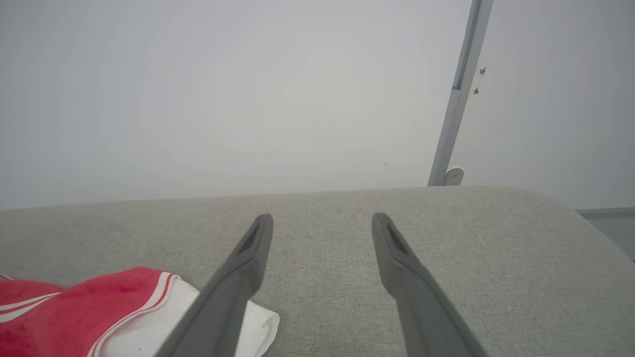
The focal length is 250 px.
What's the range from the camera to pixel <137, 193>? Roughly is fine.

526 mm

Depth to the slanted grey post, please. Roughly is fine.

491 mm

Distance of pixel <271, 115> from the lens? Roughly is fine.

453 mm

